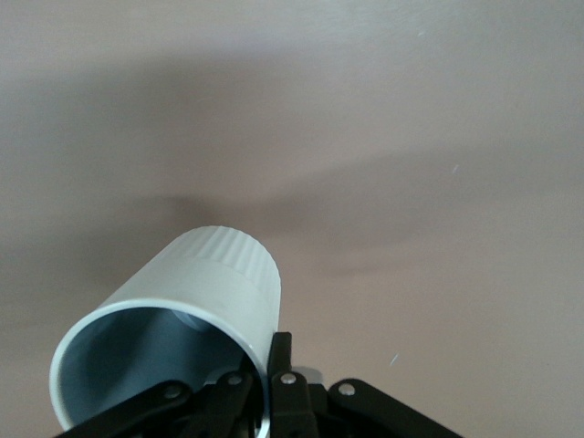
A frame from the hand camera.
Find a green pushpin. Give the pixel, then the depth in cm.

can't see any green pushpin

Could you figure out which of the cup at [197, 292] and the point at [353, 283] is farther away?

the point at [353, 283]

